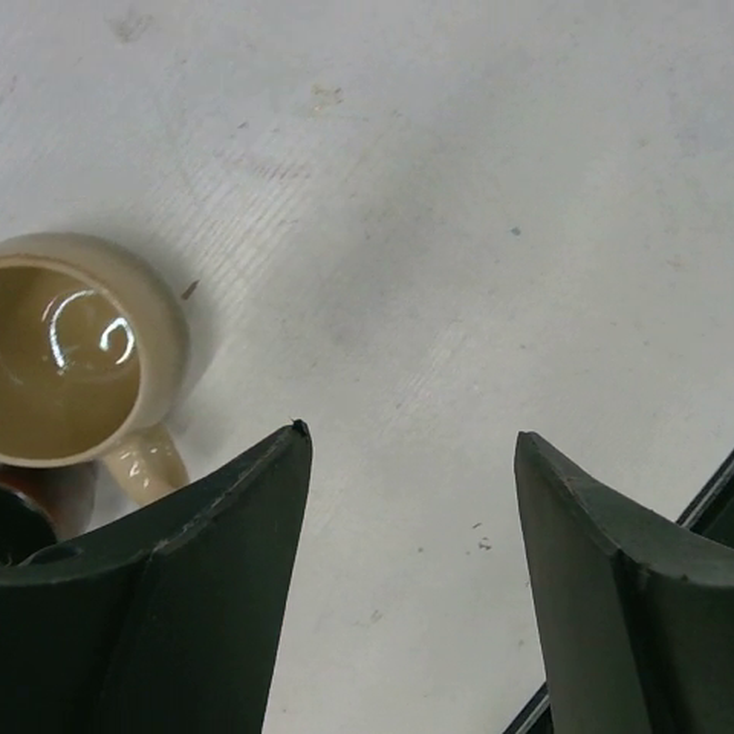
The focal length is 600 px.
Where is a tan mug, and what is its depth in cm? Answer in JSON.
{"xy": [68, 335], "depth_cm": 30.6}
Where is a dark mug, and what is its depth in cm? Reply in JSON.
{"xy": [6, 513], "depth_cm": 25.7}
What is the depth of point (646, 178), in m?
0.361
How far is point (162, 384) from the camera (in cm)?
25.6
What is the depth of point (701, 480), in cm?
41.7
